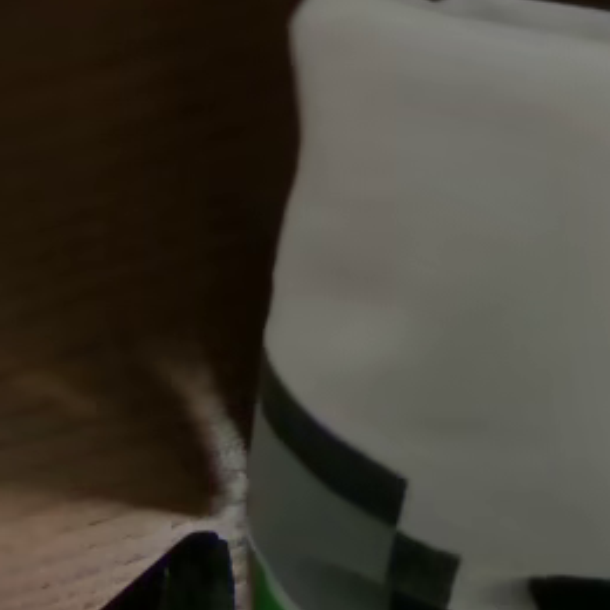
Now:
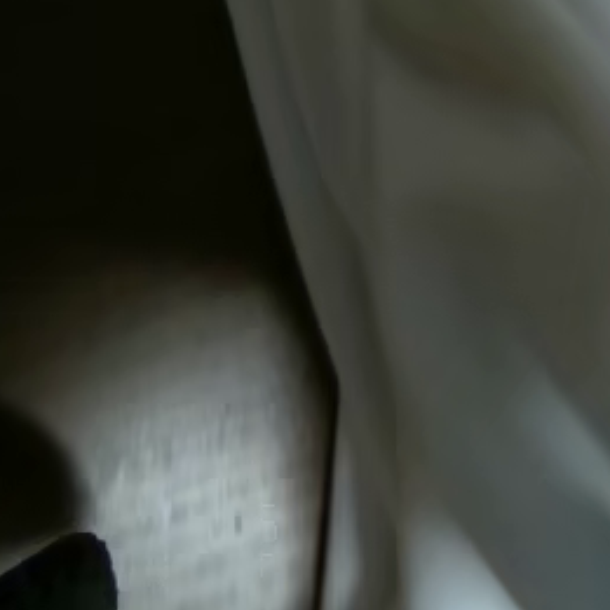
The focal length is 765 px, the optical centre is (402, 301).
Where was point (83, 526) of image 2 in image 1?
on the gripper
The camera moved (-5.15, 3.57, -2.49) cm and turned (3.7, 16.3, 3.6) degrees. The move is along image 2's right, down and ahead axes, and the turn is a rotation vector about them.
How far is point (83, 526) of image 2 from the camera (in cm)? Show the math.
Match in image 1: it moves with the camera, so can't triangulate
Depth ≈ 10.3 cm
